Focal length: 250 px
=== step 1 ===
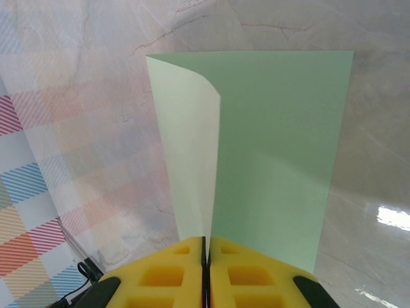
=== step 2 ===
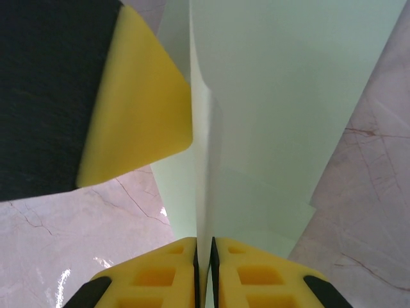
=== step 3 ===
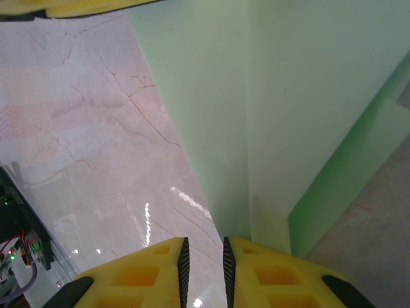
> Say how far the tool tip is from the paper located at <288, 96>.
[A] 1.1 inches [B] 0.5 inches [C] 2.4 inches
C
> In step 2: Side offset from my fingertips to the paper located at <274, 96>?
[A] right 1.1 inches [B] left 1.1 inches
A
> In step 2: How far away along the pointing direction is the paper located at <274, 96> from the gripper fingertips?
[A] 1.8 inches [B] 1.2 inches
B
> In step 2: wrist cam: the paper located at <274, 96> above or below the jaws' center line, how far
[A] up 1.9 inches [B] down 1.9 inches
A
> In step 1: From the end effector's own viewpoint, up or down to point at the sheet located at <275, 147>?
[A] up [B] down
A
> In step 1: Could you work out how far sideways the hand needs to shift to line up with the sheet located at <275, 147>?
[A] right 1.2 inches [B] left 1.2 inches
A
